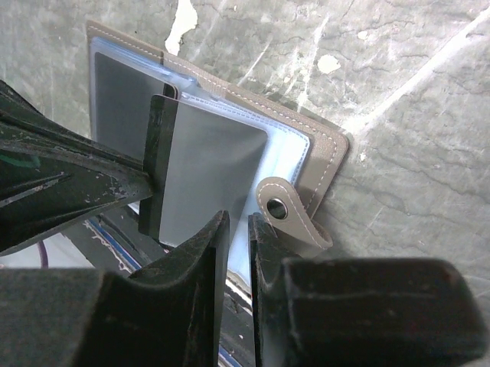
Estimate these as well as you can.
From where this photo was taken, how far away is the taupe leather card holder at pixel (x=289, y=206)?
The distance from the camera to the taupe leather card holder at pixel (x=289, y=206) comes out to 122 mm.
